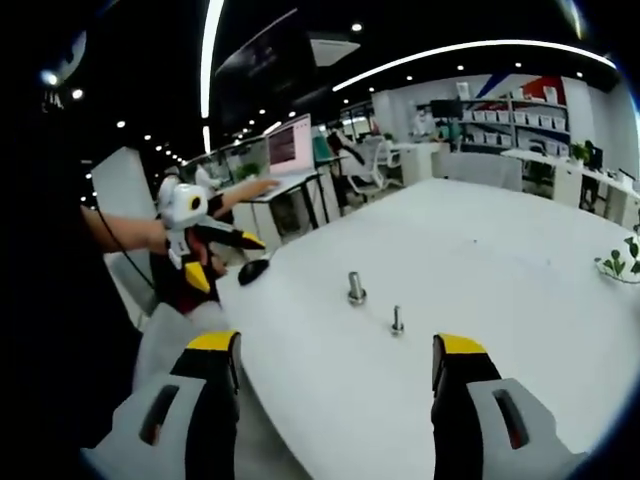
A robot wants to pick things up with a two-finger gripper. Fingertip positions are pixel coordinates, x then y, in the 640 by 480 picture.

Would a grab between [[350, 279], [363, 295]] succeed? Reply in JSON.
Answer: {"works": true}

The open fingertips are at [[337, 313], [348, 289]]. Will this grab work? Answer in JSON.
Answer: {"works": false, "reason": "finger_hits_object"}

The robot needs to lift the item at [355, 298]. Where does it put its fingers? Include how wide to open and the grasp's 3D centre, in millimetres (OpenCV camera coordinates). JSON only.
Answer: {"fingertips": [[343, 291], [367, 282]], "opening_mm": 47, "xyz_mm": [52, 78, 378]}

